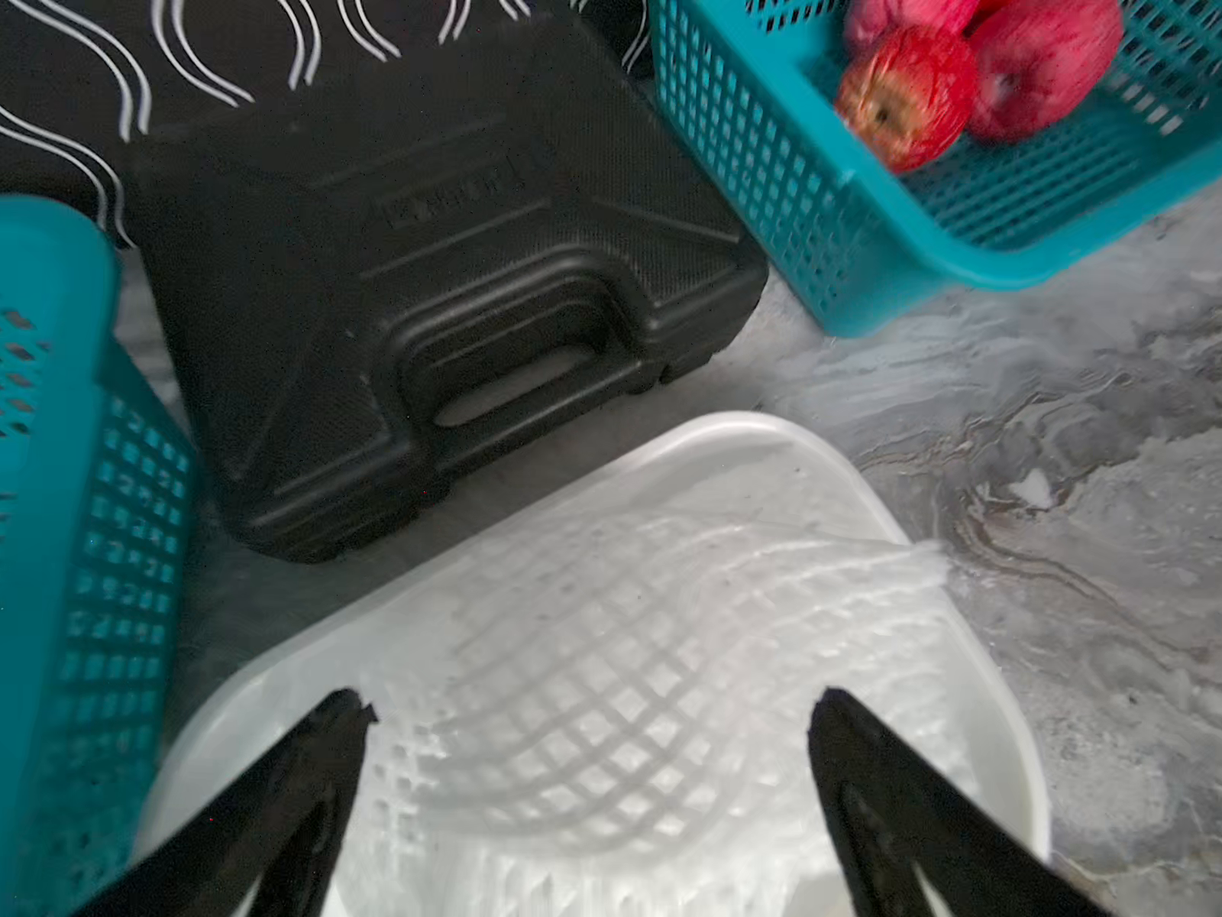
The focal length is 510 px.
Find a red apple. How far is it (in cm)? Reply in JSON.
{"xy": [906, 90], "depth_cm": 27.1}
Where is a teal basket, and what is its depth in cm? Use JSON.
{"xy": [31, 453], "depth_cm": 12.7}
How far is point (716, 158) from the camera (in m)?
0.288
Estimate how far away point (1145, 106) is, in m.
0.323
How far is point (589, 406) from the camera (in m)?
0.215
